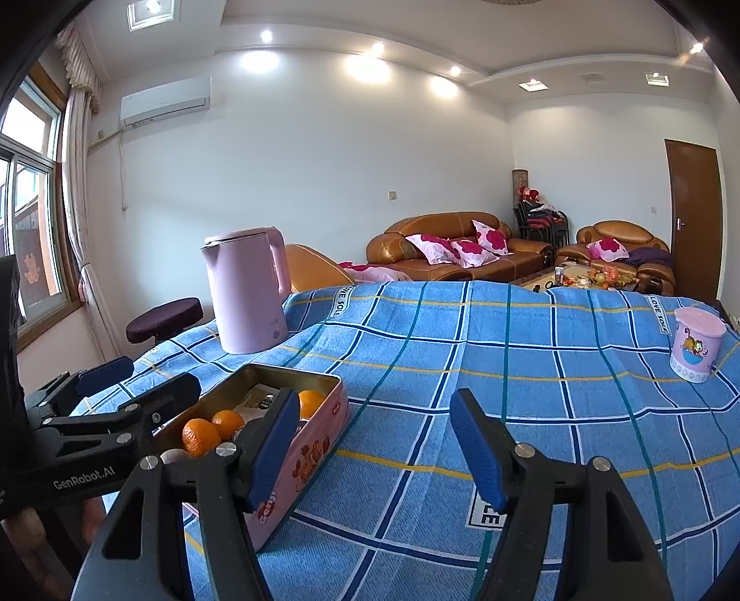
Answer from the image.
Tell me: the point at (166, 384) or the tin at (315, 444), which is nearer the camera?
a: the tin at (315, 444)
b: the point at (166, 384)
b
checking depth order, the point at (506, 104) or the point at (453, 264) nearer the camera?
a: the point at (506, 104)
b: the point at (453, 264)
b
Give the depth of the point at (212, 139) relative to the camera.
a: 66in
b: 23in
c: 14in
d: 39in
a
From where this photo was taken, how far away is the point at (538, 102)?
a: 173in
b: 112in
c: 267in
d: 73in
b
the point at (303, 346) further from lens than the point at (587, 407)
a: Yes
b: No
a
